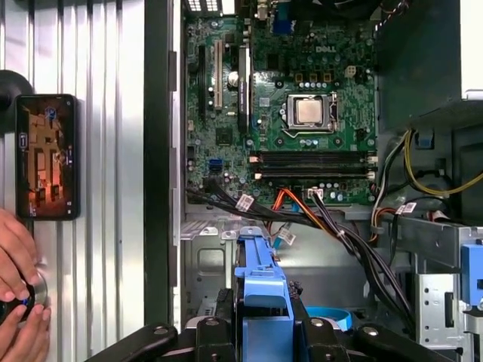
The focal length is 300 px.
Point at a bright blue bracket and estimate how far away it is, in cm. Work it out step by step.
Pixel: (267, 335)
Opposite edges: (244, 300), (289, 296)
Size in the image = √((289 - 244)² + (300 - 296)²) = 45 px
Real size ≈ 1.9 cm
Depth = focal length · real size / size in the image = 300 · 1.9 / 45 = 12.7 cm
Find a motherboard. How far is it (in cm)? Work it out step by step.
Pixel: (281, 99)
Opposite edges: (186, 111), (374, 111)
Size in the image = 374 - 186 = 188 px
Real size ≈ 24.3 cm
Depth = focal length · real size / size in the image = 300 · 24.3 / 188 = 38.8 cm
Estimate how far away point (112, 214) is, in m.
0.401
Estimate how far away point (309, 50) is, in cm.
38.6
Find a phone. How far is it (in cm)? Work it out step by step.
Pixel: (46, 117)
Opposite edges: (45, 94), (47, 219)
Size in the image = √((47 - 45)² + (219 - 94)²) = 125 px
Real size ≈ 16.4 cm
Depth = focal length · real size / size in the image = 300 · 16.4 / 125 = 39.4 cm
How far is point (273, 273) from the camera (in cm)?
13.4
